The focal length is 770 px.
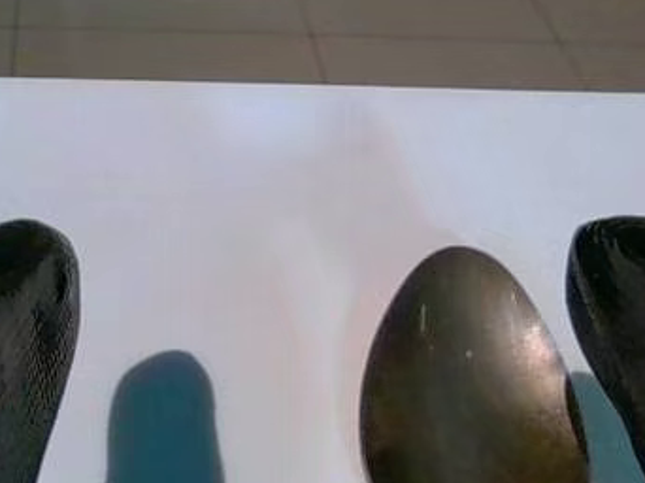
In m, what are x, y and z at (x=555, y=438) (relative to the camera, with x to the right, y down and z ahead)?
(0.038, 0.032, 0.129)

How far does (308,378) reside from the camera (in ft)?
0.48

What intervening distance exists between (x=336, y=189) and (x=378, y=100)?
3.4 cm

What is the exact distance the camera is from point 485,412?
13.0 cm

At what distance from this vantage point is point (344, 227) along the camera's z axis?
0.17 metres

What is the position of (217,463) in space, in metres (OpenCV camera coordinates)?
(-0.018, 0.038, 0.132)

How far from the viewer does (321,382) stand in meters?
0.14

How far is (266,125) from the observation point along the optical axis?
0.607 ft

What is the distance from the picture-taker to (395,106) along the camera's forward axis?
19.8 centimetres

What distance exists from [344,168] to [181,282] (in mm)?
51

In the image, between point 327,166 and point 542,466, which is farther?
point 327,166

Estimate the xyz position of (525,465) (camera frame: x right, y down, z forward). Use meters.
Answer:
(0.032, 0.036, 0.127)

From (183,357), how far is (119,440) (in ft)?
0.06

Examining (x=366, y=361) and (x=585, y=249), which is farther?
(x=366, y=361)

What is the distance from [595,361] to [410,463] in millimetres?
41

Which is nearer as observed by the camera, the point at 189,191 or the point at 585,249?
the point at 585,249

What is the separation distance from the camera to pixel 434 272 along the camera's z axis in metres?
0.15

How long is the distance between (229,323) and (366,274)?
0.03 m

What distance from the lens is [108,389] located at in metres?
0.14

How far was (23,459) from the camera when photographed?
79mm

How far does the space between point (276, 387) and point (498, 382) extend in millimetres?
40
